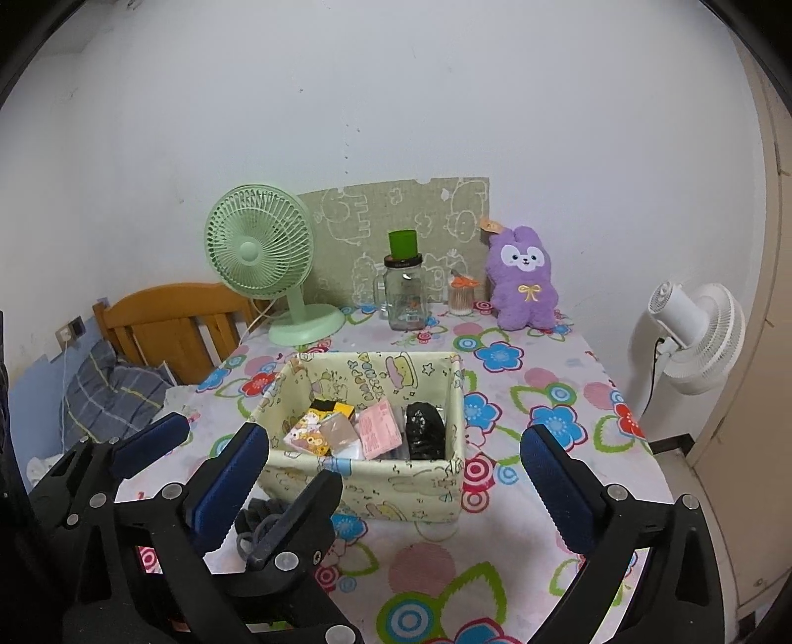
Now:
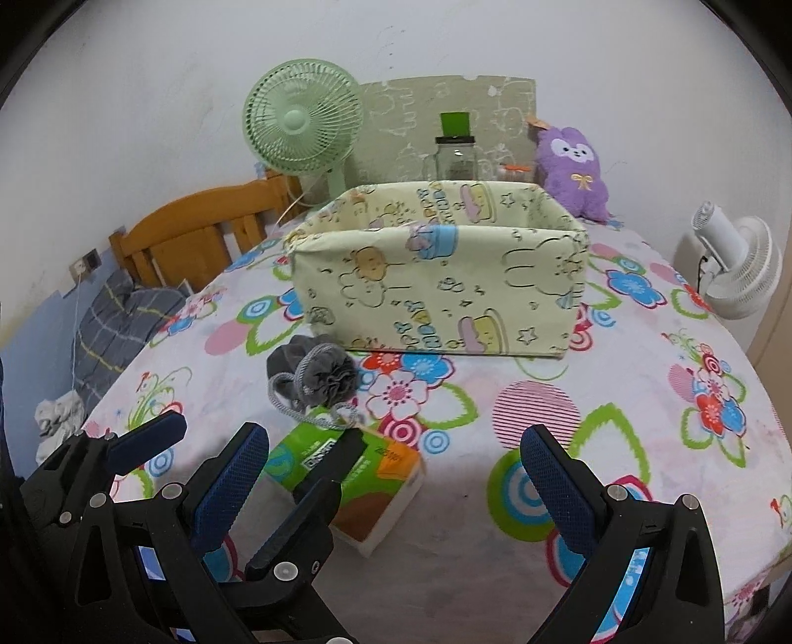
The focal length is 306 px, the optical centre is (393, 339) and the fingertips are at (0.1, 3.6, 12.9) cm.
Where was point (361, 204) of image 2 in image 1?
[301, 371]
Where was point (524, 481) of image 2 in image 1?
[404, 614]
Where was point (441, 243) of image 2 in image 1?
[340, 470]
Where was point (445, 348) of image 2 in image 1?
[360, 516]
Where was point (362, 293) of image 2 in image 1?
[293, 484]
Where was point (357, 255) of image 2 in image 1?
[285, 468]
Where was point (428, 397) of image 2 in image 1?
[346, 552]
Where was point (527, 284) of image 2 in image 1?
[411, 491]
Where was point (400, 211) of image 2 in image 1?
[335, 378]
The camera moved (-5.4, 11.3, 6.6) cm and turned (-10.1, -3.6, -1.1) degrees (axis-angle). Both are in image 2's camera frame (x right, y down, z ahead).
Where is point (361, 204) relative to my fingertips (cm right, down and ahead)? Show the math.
In image 1: (301, 371)
Lens distortion: too large to triangulate
Estimated depth ≈ 29.3 cm
Right of the camera ≈ -3.4 cm
Down from the camera ≈ -14.0 cm
From the fingertips = (right, down, depth) - fingertips = (-3.4, -14.0, 29.3) - (0.1, 3.6, 12.9) = (-3.5, -17.6, 16.4) cm
Between the fingers? no
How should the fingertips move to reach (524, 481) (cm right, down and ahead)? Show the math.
In image 1: (404, 614)
Lens distortion: too large to triangulate
Estimated depth ≈ 13.9 cm
Right of the camera ≈ 7.0 cm
Down from the camera ≈ 7.6 cm
From the fingertips = (right, down, depth) - fingertips = (7.0, 7.6, 13.9) - (0.1, 3.6, 12.9) = (6.9, 4.0, 1.0) cm
Between the fingers? no
